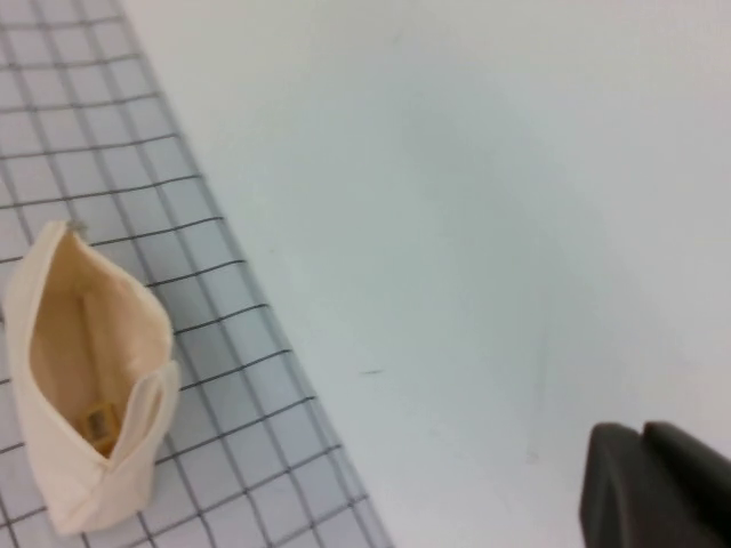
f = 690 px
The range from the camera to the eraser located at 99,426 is 51.3 centimetres.
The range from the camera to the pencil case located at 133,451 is 42.6 centimetres.
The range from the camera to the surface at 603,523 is 10.6 centimetres.
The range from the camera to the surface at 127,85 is 69.3 centimetres.
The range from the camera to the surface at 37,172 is 60.1 centimetres.
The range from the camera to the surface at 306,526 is 57.2 centimetres.
